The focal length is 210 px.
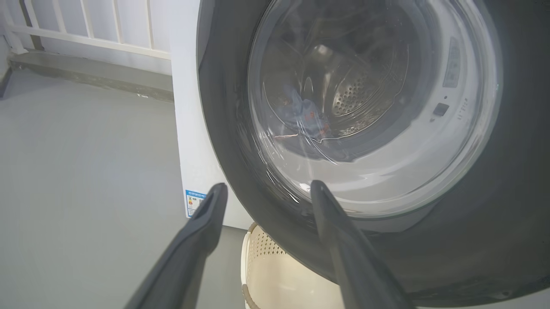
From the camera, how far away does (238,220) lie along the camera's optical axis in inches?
22.08

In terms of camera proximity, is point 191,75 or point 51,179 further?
point 51,179

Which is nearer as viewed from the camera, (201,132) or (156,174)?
(201,132)

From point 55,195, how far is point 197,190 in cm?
44.4

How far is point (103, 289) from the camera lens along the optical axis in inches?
16.42

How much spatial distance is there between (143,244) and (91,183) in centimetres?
30.0

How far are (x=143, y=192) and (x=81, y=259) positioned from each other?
0.227 meters

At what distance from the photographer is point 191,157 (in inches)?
18.06

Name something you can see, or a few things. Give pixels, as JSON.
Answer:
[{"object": "white railing", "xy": [86, 30]}]

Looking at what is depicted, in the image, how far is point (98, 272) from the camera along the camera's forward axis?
0.442 m

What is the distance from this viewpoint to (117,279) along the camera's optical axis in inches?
17.31

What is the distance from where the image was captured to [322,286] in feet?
1.683

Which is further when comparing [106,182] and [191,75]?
[106,182]

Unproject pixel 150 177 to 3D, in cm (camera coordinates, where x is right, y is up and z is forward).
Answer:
(-42.2, -9.4, 70.2)

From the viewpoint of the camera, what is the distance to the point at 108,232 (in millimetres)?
521

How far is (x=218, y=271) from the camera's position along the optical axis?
0.497 m

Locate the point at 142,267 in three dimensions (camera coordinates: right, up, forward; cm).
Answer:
(-30.4, -27.0, 47.0)

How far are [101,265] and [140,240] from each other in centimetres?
8.9
